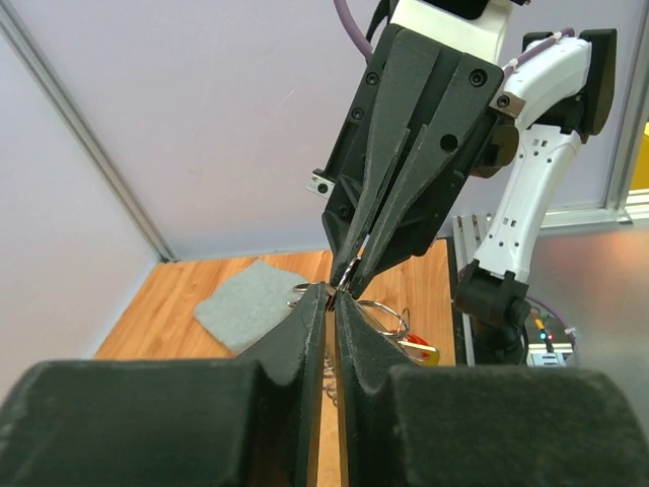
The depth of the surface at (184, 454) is 30 millimeters.
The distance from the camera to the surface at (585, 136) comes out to 480 millimeters.
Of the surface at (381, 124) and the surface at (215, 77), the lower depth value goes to the surface at (381, 124).
